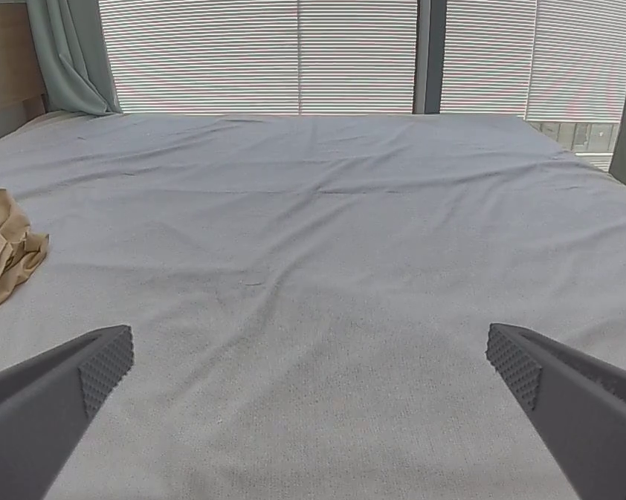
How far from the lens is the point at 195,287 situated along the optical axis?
554mm

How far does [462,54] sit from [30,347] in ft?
5.021

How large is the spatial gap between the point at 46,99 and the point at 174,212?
3.912 ft

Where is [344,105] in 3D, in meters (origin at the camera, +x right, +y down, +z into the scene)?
(0.132, -0.580, 1.492)

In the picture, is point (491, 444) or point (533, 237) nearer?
point (491, 444)

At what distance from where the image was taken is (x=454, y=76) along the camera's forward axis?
1.329m

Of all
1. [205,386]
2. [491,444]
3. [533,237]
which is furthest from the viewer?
[533,237]

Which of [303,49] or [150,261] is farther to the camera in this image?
[303,49]

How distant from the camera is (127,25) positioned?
1.264 m

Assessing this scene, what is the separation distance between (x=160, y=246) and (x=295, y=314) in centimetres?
27.7

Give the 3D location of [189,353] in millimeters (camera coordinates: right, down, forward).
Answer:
(-144, 126, 456)

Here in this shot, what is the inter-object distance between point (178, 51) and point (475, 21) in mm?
1187

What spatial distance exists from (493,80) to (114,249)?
1.433 m

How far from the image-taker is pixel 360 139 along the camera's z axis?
1112 mm

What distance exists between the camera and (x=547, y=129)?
1.437 metres

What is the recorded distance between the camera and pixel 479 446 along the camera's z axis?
1.143 ft

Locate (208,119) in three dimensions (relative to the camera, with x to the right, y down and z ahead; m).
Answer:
(-0.381, -0.457, 1.302)

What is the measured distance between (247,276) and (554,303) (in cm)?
43.6

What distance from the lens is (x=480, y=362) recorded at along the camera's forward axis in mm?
430

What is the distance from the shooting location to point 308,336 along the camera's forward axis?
48.0 cm

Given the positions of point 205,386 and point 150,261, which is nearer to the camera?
point 205,386

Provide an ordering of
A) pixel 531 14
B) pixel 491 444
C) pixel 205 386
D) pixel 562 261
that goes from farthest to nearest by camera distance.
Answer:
pixel 531 14 > pixel 562 261 > pixel 205 386 > pixel 491 444

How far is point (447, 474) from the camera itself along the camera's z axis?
1.082 ft
